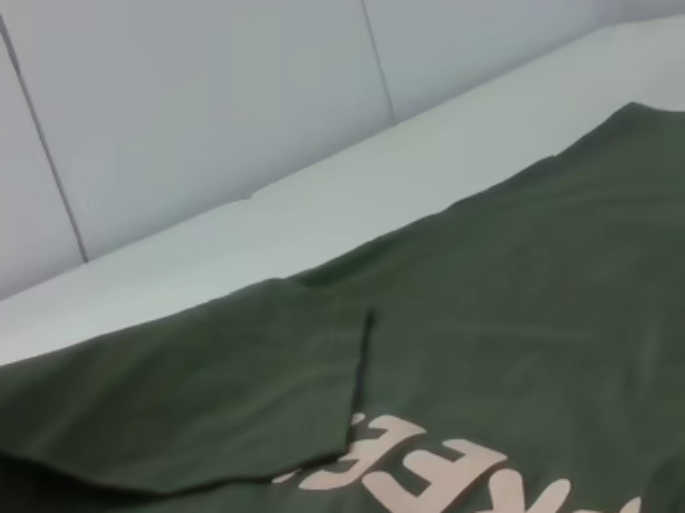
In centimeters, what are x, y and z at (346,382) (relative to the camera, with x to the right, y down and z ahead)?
(0.2, 6.3, 54.8)

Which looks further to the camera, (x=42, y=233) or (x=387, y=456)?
(x=42, y=233)

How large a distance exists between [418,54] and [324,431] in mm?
757

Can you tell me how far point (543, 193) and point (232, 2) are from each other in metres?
0.425

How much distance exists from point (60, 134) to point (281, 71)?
0.242 meters

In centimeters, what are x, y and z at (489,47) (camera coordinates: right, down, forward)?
(17.0, -24.1, 125.1)

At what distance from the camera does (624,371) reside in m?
0.477

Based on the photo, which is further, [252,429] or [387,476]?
[252,429]

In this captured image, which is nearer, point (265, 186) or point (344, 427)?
point (344, 427)

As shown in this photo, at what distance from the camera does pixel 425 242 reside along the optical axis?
0.735m

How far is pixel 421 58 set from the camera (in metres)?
1.194

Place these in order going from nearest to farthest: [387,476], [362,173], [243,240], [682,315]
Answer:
[387,476], [682,315], [243,240], [362,173]

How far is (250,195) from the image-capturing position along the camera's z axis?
1047mm

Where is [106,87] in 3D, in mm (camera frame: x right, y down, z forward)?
(-212, -153, 977)

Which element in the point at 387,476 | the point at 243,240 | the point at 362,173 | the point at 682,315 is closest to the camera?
the point at 387,476

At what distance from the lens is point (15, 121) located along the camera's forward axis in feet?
3.041

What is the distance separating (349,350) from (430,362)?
0.059 meters

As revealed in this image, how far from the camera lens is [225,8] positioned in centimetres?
104.3

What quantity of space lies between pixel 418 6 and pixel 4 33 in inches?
18.25

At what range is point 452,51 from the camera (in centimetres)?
121.8

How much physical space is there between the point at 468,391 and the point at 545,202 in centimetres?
27.9

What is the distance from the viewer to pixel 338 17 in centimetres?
112.4

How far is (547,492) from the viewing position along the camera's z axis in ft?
1.326
